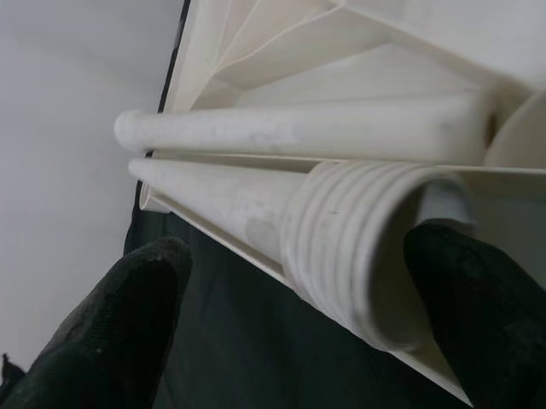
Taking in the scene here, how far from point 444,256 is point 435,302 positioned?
1.3cm

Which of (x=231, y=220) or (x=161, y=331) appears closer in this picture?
(x=161, y=331)

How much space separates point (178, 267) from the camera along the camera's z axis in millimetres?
90

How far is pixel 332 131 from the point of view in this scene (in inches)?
4.68

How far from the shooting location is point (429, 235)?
0.085 metres

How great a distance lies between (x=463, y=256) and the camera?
0.240 ft

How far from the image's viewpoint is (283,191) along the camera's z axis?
0.382 feet

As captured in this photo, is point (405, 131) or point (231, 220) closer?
point (405, 131)

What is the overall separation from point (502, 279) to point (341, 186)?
0.040 m

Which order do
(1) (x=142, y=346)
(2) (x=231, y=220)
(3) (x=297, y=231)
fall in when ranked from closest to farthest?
(1) (x=142, y=346)
(3) (x=297, y=231)
(2) (x=231, y=220)

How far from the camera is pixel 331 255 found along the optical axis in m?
0.083

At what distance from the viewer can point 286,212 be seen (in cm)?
10.1

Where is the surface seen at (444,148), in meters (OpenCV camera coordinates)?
(0.044, -0.014, 0.090)

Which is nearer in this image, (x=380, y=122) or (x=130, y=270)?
(x=130, y=270)

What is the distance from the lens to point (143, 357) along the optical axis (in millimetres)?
65

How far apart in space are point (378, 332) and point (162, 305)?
0.050 m

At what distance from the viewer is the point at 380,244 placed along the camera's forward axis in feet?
0.253

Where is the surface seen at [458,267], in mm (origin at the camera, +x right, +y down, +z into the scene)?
(39, 14, 73)

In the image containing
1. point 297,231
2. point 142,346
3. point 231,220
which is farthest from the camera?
point 231,220

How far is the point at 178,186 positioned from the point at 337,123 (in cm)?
10.5

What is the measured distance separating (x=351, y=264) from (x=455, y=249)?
23 mm

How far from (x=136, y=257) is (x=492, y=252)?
0.252 ft

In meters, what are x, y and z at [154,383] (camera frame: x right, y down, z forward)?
(-0.025, 0.037, 0.070)
